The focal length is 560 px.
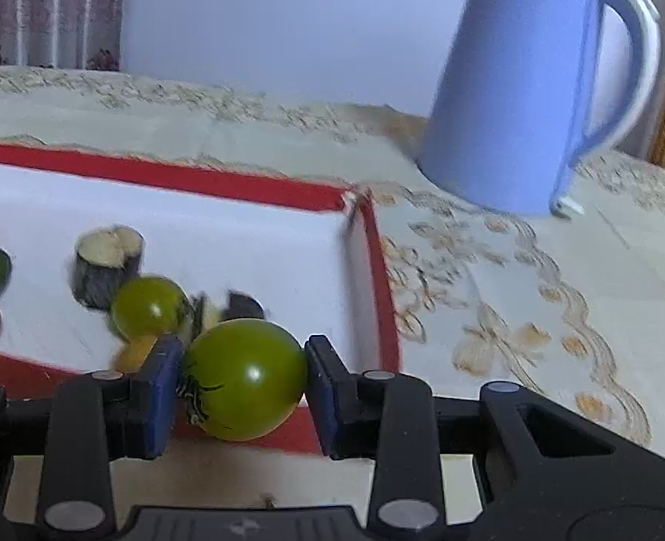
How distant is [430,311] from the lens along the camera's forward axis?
34.1 cm

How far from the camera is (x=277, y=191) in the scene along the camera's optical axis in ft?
1.212

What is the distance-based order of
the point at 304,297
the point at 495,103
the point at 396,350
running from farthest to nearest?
the point at 495,103 > the point at 304,297 > the point at 396,350

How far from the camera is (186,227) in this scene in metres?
0.355

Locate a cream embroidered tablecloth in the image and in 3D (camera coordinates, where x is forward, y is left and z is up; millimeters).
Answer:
(512, 314), at (354, -117, -30)

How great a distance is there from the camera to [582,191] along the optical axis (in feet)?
1.923

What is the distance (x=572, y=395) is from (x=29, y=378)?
27.4 centimetres

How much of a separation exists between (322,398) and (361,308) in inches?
7.83

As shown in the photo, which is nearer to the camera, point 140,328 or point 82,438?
point 82,438

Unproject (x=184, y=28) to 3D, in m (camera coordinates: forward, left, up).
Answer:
(1.211, 0.335, 0.565)

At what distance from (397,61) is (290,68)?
0.782 ft

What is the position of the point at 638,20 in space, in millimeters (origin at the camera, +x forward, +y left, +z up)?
(394, -266, 196)

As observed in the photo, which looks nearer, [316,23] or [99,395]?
[99,395]

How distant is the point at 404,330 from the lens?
0.321 m

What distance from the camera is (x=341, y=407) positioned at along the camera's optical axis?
10.1cm

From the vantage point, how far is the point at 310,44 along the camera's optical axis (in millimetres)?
1141

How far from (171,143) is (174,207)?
0.143m

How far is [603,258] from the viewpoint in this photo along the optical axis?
45.4 centimetres
